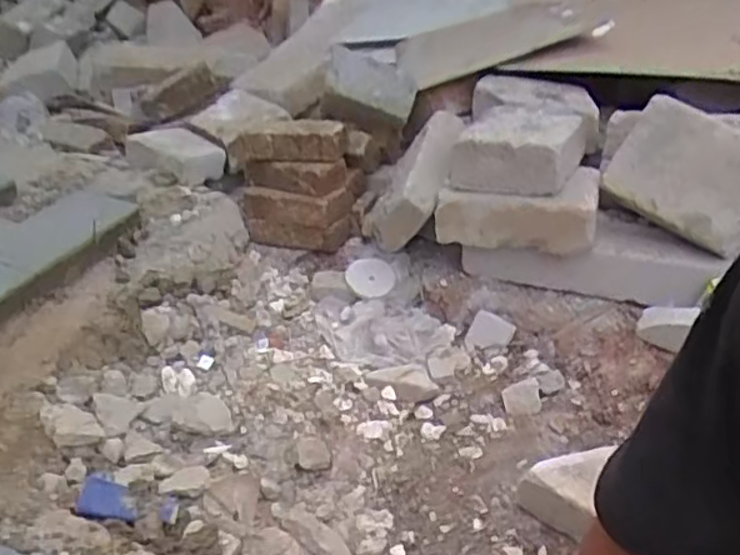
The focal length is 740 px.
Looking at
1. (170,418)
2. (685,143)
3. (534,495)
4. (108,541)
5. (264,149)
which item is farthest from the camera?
(264,149)

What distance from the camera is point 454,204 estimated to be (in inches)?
53.96

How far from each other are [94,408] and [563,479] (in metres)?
0.699

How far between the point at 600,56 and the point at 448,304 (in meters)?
0.721

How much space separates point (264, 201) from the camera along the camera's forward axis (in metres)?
1.655

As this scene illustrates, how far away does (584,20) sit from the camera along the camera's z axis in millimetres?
1892

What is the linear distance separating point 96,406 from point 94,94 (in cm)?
126.1

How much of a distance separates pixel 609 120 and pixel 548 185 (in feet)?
1.115

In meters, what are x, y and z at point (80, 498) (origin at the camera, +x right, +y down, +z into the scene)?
(-0.391, 0.298, 1.005)

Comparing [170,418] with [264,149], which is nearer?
[170,418]

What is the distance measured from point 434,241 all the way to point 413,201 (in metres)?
0.180

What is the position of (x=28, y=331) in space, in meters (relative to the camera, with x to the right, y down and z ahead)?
(-0.567, 0.090, 1.234)

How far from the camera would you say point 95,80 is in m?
2.146

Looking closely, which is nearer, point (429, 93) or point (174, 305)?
point (174, 305)

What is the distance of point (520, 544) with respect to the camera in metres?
0.984

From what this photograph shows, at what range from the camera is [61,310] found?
1.315 m

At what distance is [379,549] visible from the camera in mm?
1004

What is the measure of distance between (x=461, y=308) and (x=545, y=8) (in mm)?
1015

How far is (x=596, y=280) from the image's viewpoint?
1.402 m

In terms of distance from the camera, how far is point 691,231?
53.19 inches

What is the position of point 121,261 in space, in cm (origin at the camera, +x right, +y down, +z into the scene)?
(-48.2, -3.0, 144.5)

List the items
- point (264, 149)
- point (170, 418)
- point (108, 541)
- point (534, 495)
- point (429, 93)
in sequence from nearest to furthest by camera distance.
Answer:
point (108, 541) < point (534, 495) < point (170, 418) < point (264, 149) < point (429, 93)

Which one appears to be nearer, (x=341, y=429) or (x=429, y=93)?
(x=341, y=429)
